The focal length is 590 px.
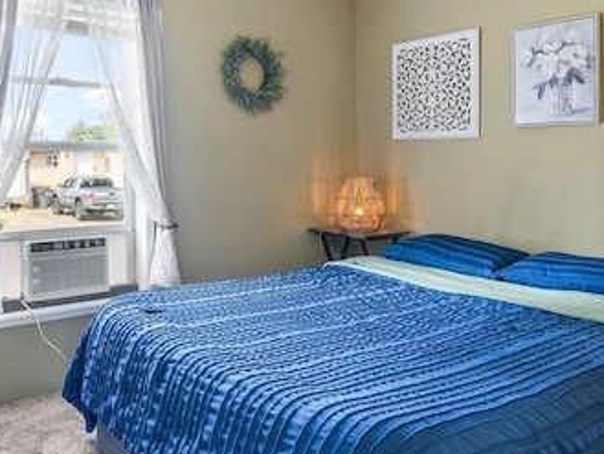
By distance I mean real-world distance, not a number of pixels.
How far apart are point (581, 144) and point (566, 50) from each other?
0.48 metres

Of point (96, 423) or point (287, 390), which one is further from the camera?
point (96, 423)

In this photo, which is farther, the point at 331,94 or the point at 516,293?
the point at 331,94

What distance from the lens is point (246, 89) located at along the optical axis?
11.9 feet

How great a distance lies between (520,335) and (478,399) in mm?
665

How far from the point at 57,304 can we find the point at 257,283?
1.13 m

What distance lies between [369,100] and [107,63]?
1884mm

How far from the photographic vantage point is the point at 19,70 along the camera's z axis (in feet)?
9.15

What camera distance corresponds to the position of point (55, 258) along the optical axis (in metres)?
3.04

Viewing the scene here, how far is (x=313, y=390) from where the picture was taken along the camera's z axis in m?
1.53

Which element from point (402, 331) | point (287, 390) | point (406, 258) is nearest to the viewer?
point (287, 390)

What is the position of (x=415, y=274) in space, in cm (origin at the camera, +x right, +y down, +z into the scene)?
(56, 23, 304)

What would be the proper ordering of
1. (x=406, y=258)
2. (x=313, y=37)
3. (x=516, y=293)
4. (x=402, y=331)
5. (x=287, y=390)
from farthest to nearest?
(x=313, y=37) → (x=406, y=258) → (x=516, y=293) → (x=402, y=331) → (x=287, y=390)

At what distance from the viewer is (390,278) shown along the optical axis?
3022mm

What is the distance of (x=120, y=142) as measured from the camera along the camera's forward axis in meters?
3.10

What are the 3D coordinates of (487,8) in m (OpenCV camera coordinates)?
(1.06, -1.26, 3.42)

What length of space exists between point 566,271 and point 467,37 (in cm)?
152

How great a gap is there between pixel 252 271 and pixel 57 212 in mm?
1264

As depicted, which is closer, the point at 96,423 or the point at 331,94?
the point at 96,423

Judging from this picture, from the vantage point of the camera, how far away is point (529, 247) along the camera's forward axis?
132 inches

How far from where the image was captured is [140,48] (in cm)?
312

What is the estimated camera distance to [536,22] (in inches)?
126

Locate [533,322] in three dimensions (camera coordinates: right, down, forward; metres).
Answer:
(0.84, 0.35, 2.27)
